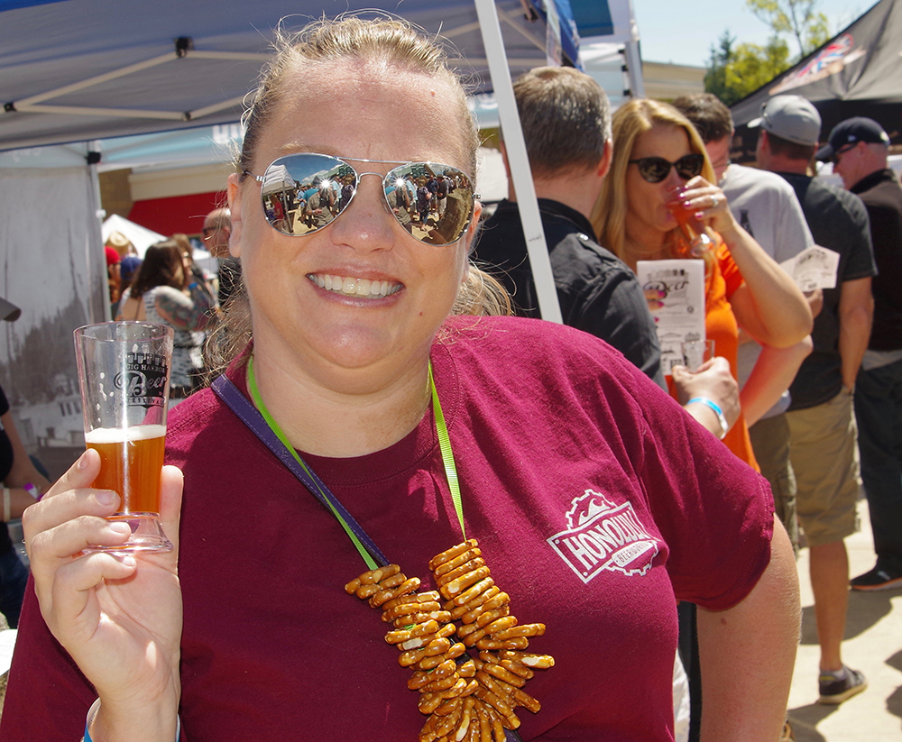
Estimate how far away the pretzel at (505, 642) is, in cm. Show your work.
Edges: (475, 644), (528, 643)
Real size ≈ 8.0 cm
Size in the image = √((528 − 475)² + (644 − 643)²) = 53 px
Focal length ≈ 800 px
Depth = focal length × real size ÷ size in the image = 800 × 8.0 ÷ 53 = 120.8 cm
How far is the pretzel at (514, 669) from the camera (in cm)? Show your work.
Edges: (500, 660), (533, 676)
Real size ≈ 5.5 cm
Size in the image = √((533 − 500)² + (676 − 660)²) = 37 px
Depth = focal length × real size ÷ size in the image = 800 × 5.5 ÷ 37 = 118.9 cm
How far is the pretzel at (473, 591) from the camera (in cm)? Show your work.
Edges: (454, 604), (492, 579)
Real size ≈ 7.0 cm
Size in the image = √((492 − 454)² + (604 − 579)²) = 45 px
Depth = focal length × real size ÷ size in the image = 800 × 7.0 ÷ 45 = 124.4 cm
